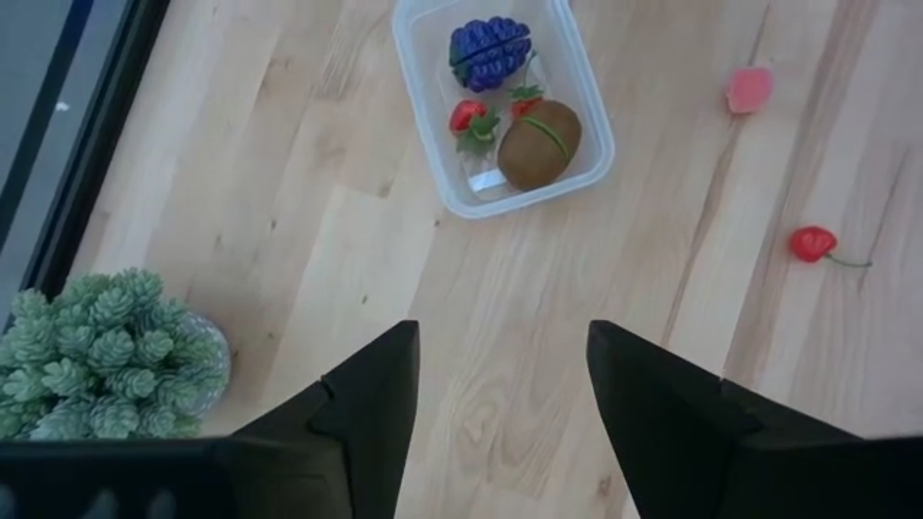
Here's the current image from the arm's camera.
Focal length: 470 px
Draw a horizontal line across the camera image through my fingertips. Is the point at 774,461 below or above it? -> below
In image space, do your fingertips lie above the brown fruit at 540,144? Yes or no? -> no
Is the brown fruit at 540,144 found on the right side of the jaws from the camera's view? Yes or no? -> yes
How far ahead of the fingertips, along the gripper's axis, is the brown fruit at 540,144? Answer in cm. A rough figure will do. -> approximately 23 cm
